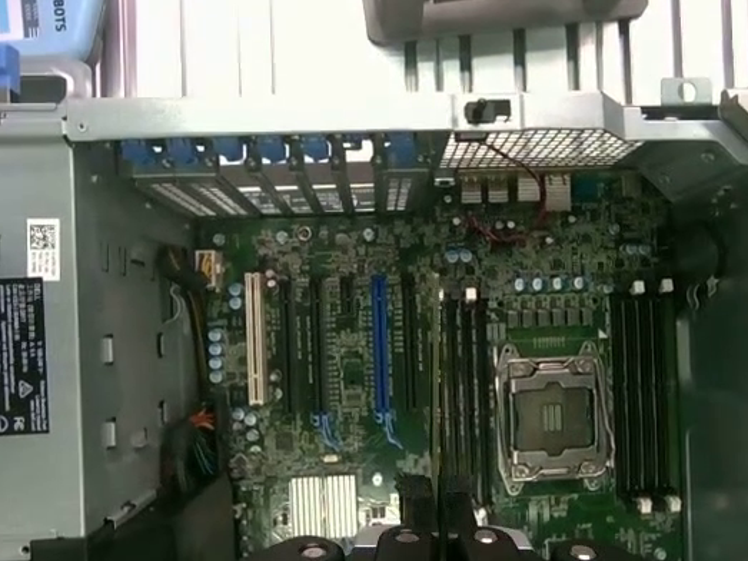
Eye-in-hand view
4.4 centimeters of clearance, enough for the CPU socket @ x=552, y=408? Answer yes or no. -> no
